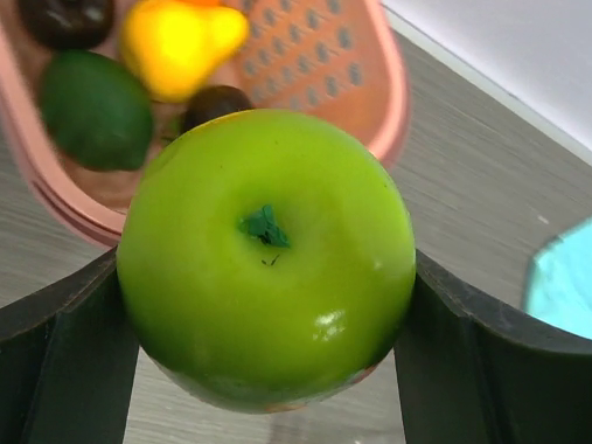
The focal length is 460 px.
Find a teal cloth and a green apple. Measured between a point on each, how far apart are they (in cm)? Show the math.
Teal cloth: at (578, 292), depth: about 57.2 cm
Green apple: at (266, 254), depth: about 9.6 cm
Difference in the image plane: about 40.4 cm
Depth difference = 57.2 - 9.6 = 47.6 cm
Total distance = sqrt(difference in the image plane^2 + depth difference^2) = sqrt(40.4^2 + 47.6^2) = 62.4 cm
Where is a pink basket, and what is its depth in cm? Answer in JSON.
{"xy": [321, 56], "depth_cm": 29.5}
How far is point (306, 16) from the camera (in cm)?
29.5
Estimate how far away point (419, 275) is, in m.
0.112
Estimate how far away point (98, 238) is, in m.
0.182
